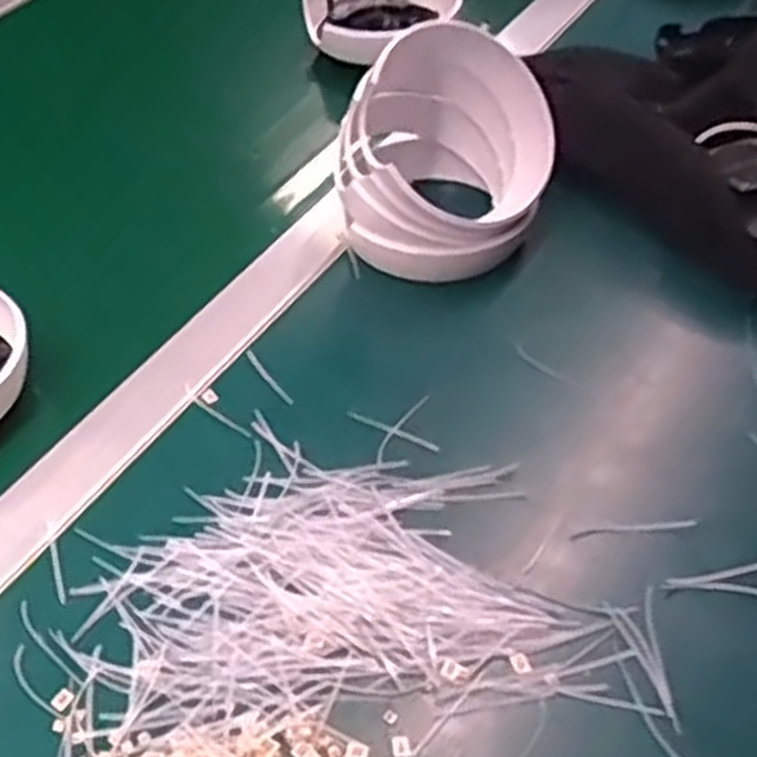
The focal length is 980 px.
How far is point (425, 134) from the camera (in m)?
0.50
